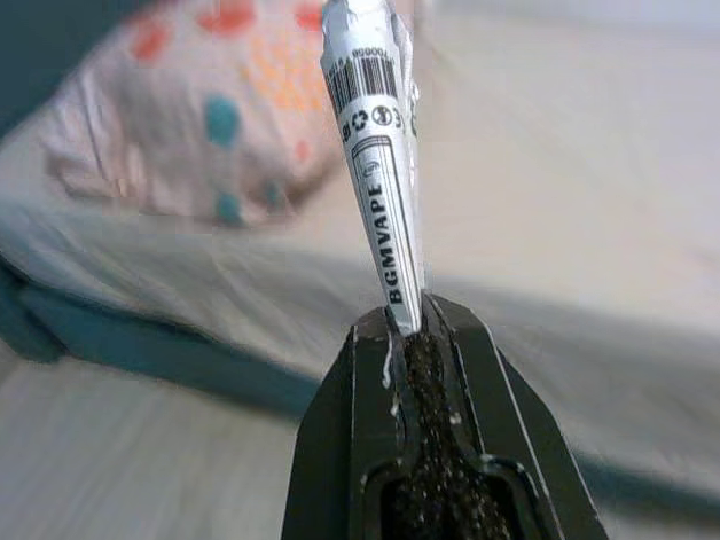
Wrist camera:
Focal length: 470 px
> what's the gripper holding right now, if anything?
it's holding a silvery wrapper with black printing on it.
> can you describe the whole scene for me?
a black gripper points up toward a bed with a pale sheet and a teal frame. a pale pink pillow with red, orange and teal spots lies on the bed, and a pale floor shows at the lower left. a silvery wrapper with black printing is at the gripper's tip.
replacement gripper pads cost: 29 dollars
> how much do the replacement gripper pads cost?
29 dollars
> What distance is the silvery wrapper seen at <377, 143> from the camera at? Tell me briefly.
The z-distance from the camera to the silvery wrapper seen at <377, 143> is 8.2cm.
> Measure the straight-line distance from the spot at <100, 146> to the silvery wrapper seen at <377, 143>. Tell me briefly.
The spot at <100, 146> and the silvery wrapper seen at <377, 143> sit about 57.2cm from each other.
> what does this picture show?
a black gripper holding up a silvery wrapper in front of a bed with a white sheet and a spotted pillow.
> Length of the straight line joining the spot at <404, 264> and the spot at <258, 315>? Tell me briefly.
The straight-line distance between the spot at <404, 264> and the spot at <258, 315> is 52.1cm.
